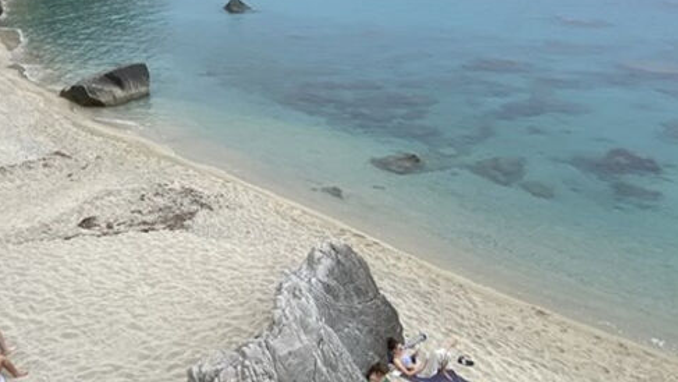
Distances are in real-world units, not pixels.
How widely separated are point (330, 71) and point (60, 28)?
17364 millimetres

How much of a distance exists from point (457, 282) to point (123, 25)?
33.0m

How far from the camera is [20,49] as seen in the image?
29958mm

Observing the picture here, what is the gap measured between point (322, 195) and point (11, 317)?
382 inches

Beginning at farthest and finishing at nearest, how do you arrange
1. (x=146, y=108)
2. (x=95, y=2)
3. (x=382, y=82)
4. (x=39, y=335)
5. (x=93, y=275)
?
1. (x=95, y=2)
2. (x=382, y=82)
3. (x=146, y=108)
4. (x=93, y=275)
5. (x=39, y=335)

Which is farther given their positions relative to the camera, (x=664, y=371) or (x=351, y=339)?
(x=664, y=371)

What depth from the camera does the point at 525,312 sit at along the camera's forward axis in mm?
12866

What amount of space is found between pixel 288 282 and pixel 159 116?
15.5 meters

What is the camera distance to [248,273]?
414 inches

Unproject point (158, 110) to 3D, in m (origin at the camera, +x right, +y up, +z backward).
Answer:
(-6.75, 2.98, -23.06)

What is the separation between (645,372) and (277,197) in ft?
27.8

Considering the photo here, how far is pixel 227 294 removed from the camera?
9737 mm

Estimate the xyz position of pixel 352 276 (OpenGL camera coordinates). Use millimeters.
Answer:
(130, -1251, -9746)

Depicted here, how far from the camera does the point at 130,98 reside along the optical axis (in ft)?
77.0

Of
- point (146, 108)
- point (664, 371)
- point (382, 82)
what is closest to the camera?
point (664, 371)

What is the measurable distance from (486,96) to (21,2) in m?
36.2

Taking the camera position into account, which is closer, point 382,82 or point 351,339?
point 351,339

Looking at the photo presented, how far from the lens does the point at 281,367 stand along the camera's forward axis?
238 inches

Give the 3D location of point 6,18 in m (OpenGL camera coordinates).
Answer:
(-21.34, 11.11, -38.00)

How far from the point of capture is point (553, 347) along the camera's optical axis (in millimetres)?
11855

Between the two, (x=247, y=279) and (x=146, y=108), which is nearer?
(x=247, y=279)

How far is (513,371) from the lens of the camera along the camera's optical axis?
10.5 meters

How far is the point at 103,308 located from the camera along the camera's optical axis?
29.9 ft
